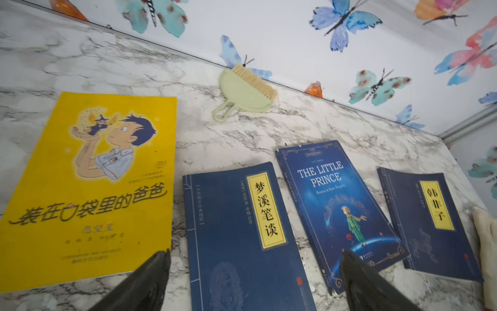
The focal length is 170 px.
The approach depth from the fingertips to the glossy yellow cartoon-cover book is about eighty-six millimetres.
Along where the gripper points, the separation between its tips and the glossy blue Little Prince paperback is one hundred fifty-eight millimetres.
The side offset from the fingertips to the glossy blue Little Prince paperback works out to one hundred forty-six millimetres right.
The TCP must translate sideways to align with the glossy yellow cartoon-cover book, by one hundred sixty-eight millimetres left.
